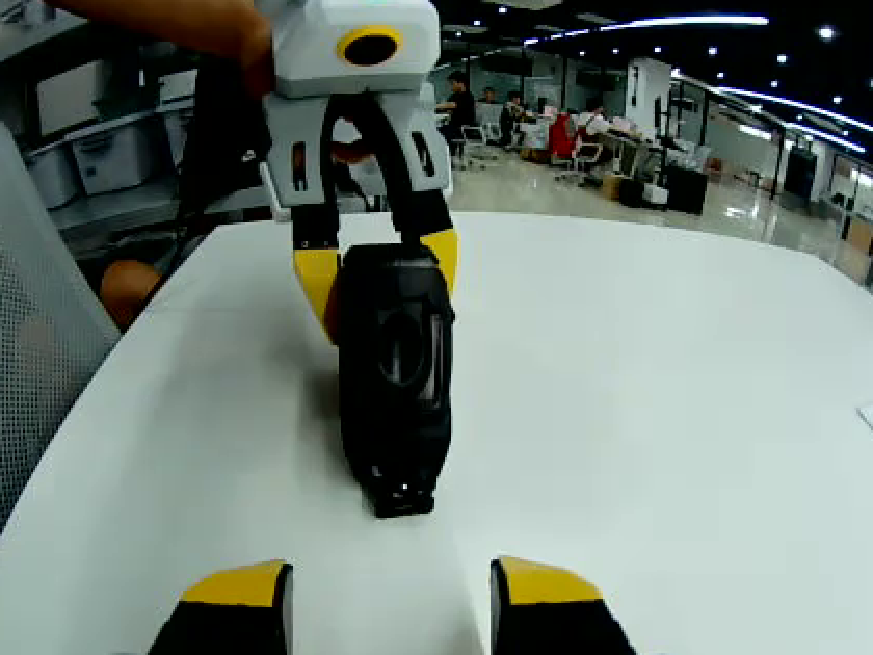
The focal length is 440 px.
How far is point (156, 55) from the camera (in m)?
2.039
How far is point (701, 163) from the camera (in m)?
3.789
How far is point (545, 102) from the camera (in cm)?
502.7
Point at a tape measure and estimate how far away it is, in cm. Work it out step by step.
Position in the image: (398, 383)
Edges: (394, 246), (394, 506)
Apparent span = 506 - 246 = 260 px
True span: about 10.5 cm
Distance = focal length * true span / apparent span = 440 * 10.5 / 260 = 17.8 cm
